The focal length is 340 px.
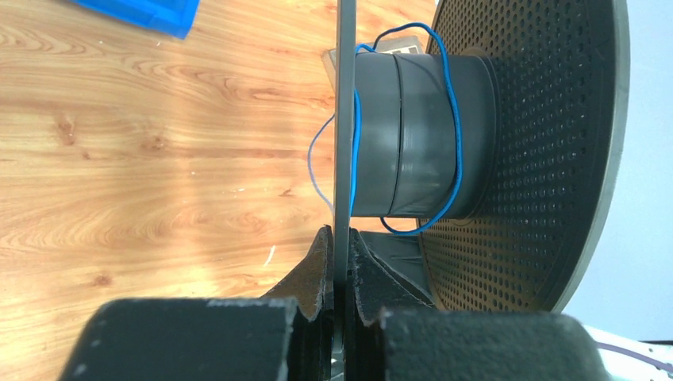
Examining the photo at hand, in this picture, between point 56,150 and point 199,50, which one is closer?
point 56,150

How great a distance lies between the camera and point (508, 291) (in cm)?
12.4

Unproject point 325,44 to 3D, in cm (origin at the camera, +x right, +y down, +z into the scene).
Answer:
(-3.1, -27.3, 62.7)

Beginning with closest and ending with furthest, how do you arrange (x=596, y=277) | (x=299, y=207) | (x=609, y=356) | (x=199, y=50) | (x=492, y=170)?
(x=492, y=170)
(x=609, y=356)
(x=199, y=50)
(x=299, y=207)
(x=596, y=277)

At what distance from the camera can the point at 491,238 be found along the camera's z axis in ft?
0.448

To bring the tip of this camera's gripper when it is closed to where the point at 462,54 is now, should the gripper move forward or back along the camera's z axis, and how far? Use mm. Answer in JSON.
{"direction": "forward", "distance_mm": 21}

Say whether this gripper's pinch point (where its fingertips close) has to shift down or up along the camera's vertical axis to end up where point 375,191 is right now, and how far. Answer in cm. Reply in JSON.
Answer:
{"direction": "up", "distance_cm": 1.8}

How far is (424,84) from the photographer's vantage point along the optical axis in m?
0.145

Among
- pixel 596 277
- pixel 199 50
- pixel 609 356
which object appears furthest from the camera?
pixel 596 277

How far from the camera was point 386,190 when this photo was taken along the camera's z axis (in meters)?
0.149

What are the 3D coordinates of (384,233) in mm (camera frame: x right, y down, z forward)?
(39, 37, 318)

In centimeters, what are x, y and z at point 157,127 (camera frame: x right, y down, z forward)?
(-23.6, -8.5, 43.5)

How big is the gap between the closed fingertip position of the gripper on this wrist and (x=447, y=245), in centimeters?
6.3

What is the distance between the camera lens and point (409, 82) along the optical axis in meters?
0.144

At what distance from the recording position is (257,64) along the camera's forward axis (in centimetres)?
53.8

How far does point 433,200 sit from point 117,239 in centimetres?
38.8

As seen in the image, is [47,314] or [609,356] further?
[609,356]

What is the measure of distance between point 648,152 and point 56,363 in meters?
0.968

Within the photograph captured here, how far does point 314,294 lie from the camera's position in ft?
0.257

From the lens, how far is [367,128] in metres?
0.140

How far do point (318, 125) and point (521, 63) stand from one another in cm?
49.8

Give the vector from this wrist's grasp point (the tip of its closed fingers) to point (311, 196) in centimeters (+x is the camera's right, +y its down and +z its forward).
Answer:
(-5.1, -1.3, 42.5)

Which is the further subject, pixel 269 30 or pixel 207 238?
pixel 269 30

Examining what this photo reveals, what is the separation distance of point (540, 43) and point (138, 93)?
455 mm

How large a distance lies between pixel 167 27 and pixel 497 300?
0.470 meters

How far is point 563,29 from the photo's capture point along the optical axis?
0.099 metres

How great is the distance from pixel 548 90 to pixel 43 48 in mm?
488
